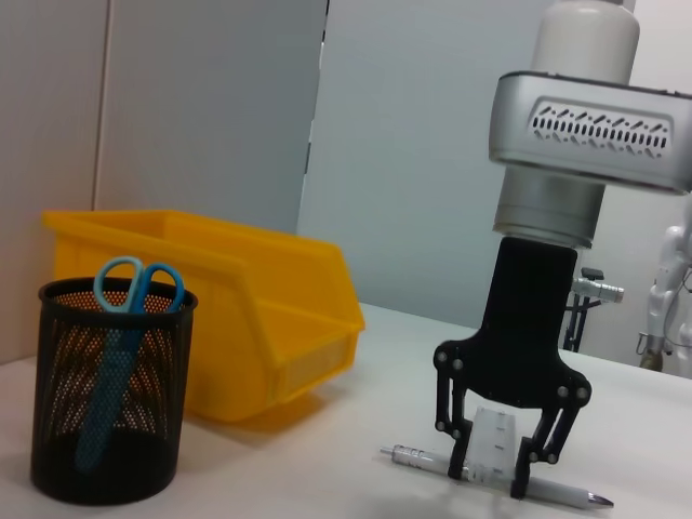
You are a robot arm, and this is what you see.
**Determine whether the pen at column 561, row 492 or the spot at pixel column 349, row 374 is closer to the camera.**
pen at column 561, row 492

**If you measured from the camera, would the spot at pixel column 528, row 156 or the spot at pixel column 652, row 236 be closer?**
spot at pixel column 528, row 156

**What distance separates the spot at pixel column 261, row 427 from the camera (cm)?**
46.6

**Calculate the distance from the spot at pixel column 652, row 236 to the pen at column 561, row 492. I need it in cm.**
224.5

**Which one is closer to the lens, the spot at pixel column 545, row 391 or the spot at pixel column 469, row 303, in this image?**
spot at pixel column 545, row 391

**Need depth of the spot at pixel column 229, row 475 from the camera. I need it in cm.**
39.6

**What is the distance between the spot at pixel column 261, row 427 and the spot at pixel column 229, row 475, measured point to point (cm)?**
7.1

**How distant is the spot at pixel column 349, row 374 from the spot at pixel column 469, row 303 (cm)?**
36.0

